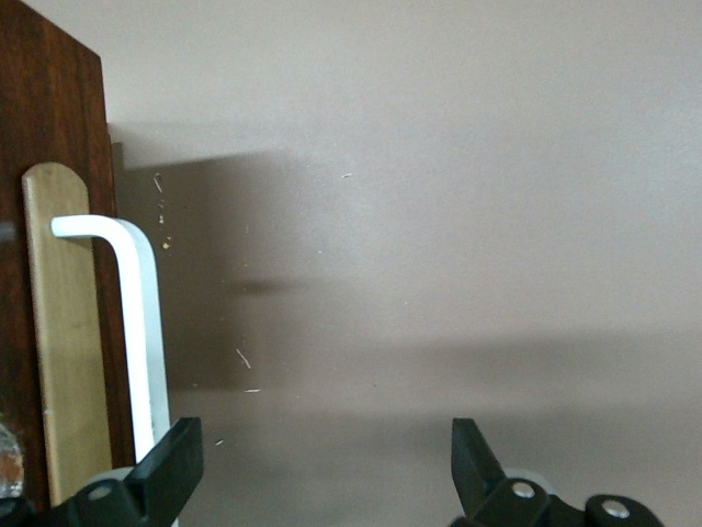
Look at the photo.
[INFO] camera-to-point at column 460, row 114 distance: 28.0 cm
[INFO] more remote of the point at column 563, row 66 and the point at column 172, row 370: The point at column 172, row 370
[INFO] depth to the point at column 138, row 475: 11.5 cm
[INFO] the point at column 573, row 266 range from camera: 27.5 cm
[INFO] lens-to-point at column 219, row 33 distance: 29.9 cm
[INFO] camera range to the point at column 328, row 343: 29.7 cm
